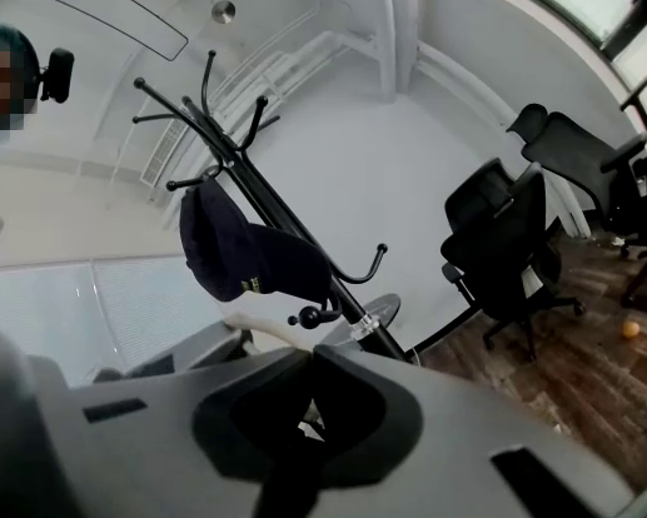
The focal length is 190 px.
Pixel x=229, y=113 appears at a camera distance of 1.4 m.
The Euclidean distance from pixel x=411, y=210 to pixel x=371, y=153 measures 0.6 m.
From the look of it, pixel x=437, y=207 is 1.4 m from the camera.
In this image, the depth of pixel x=411, y=210 is roughly 1.5 m.
From the viewpoint of this photo, pixel x=159, y=164 is 1.3 m away.
The distance from pixel x=411, y=294 to pixel x=437, y=207 is 0.8 m.
Going straight from pixel x=159, y=164 to pixel x=441, y=187 covers 2.6 m.
Looking through the camera, pixel x=441, y=187 is about 1.4 m away.
